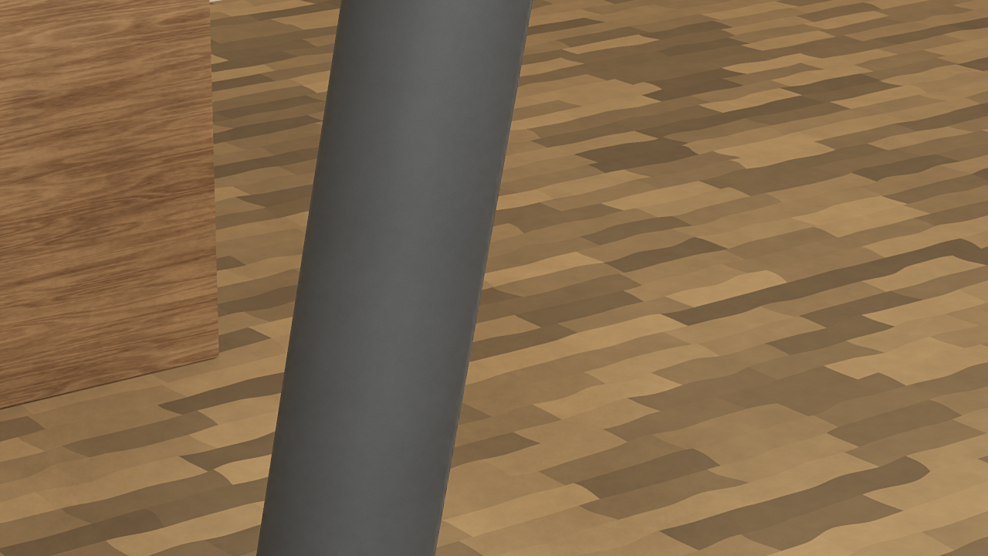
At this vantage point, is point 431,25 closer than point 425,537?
Yes

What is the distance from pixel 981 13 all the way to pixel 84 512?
300.9 cm

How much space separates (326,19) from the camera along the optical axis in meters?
5.804

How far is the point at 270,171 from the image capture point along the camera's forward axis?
15.696 ft

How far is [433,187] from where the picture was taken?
100.9 cm

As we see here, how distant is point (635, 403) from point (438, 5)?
2.812 meters

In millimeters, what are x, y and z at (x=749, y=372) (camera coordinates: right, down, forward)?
(350, 130, 3891)

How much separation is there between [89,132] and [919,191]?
5.186 ft

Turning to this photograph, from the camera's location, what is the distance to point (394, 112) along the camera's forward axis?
1.000 metres

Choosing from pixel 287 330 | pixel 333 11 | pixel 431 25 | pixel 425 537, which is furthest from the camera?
pixel 333 11

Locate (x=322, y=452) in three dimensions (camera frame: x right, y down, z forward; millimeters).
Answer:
(-63, 65, 1047)

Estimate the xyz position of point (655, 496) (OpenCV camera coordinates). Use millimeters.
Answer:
(199, 268, 3484)

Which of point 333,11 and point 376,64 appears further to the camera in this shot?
point 333,11

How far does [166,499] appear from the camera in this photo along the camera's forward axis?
3.465 meters

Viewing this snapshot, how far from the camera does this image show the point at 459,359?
1.049 m

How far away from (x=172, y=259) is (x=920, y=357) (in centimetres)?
104.4

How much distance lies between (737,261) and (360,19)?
3.372 meters

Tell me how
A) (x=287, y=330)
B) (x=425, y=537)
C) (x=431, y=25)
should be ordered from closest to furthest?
(x=431, y=25) → (x=425, y=537) → (x=287, y=330)

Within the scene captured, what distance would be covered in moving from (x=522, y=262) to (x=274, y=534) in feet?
10.717

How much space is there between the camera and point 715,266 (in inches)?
170.25

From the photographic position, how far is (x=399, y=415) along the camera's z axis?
1.039 m

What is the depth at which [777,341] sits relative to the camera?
400.9 centimetres

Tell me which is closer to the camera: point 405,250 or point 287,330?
point 405,250
